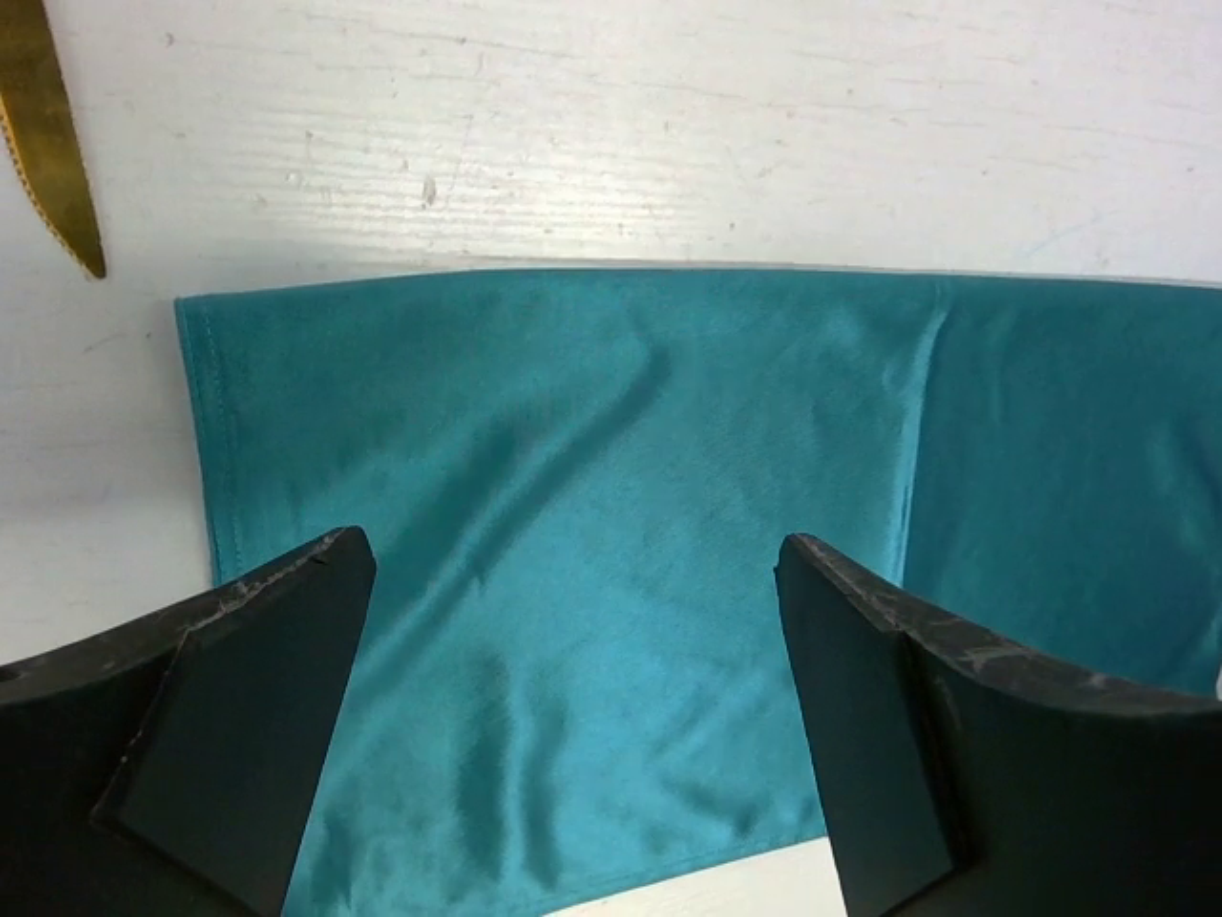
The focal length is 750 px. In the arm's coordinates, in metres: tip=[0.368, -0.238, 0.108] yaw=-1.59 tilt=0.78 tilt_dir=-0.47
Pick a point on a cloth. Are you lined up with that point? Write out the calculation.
Cloth: at (575, 457)
Spot straight below the gripper: (465, 465)
Offset right in the picture ≈ 0.036 m
Offset up in the picture ≈ 0.000 m
Picture right, in the arm's axes = (cos(yaw), sin(yaw)) = (cos(-1.59), sin(-1.59)) = (-0.019, -1.000)
Picture up, in the arm's axes = (-sin(yaw), cos(yaw)) = (1.000, -0.019)
Move = offset right * picture right + offset up * picture up = 0.036 * (-0.019, -1.000) + 0.000 * (1.000, -0.019) = (-0.001, -0.036) m
Target = tip + move = (0.368, -0.238) + (-0.001, -0.036) = (0.367, -0.274) m
Length of the move = sqrt((-0.001)^2 + (-0.036)^2) = 0.036 m
Lined up (within 0.02 m)? 0.036 >= 0.02, so no
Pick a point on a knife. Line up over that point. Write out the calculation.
Knife: at (35, 115)
Spot straight below the gripper: (465, 465)
Offset right in the picture ≈ -0.099 m
Offset up in the picture ≈ 0.092 m
Picture right, in the arm's axes = (cos(yaw), sin(yaw)) = (cos(-1.59), sin(-1.59)) = (-0.019, -1.000)
Picture up, in the arm's axes = (-sin(yaw), cos(yaw)) = (1.000, -0.019)
Move = offset right * picture right + offset up * picture up = -0.099 * (-0.019, -1.000) + 0.092 * (1.000, -0.019) = (0.094, 0.097) m
Target = tip + move = (0.368, -0.238) + (0.094, 0.097) = (0.462, -0.141) m
Length of the move = sqrt(0.094^2 + 0.097^2) = 0.135 m
Lined up before moving (within 0.02 m)? 0.135 >= 0.02, so no
